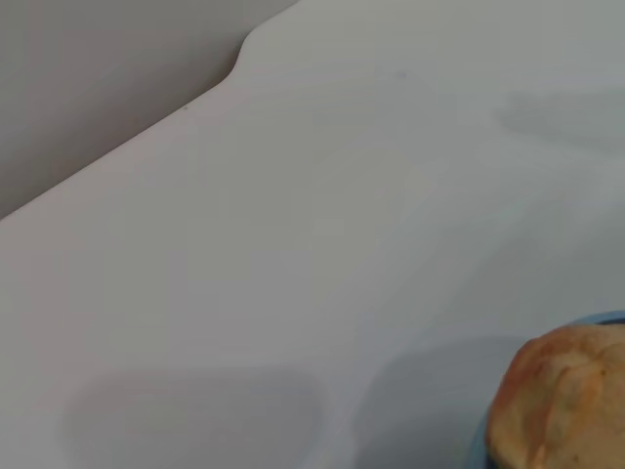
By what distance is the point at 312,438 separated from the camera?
243 millimetres

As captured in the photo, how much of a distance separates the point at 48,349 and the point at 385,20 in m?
0.30

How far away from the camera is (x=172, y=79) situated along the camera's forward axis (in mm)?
367

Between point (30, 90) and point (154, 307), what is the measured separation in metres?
0.13

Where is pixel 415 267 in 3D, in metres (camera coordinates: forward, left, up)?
(0.294, -0.054, -0.015)

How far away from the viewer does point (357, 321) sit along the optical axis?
274 mm

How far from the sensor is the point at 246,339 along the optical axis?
0.27m

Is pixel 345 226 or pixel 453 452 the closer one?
pixel 453 452

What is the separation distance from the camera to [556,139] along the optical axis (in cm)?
35.0

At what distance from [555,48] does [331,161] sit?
18.6cm

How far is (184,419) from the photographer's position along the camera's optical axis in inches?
9.64

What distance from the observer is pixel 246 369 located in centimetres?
25.9

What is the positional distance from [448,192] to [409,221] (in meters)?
0.03

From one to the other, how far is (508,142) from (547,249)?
0.08m

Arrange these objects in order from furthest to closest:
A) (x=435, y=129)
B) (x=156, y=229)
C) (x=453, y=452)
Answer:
(x=435, y=129)
(x=156, y=229)
(x=453, y=452)

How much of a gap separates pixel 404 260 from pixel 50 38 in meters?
0.20

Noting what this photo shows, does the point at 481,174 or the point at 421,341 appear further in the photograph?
the point at 481,174

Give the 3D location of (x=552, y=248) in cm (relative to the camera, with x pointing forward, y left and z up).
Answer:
(30.3, -12.4, -0.6)

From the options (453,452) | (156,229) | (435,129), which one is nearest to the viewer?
(453,452)

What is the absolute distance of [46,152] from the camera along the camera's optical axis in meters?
0.33

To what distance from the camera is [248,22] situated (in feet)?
1.29

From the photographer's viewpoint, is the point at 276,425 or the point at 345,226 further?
the point at 345,226

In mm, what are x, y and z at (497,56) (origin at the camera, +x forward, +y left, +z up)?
(393, -125, 119)
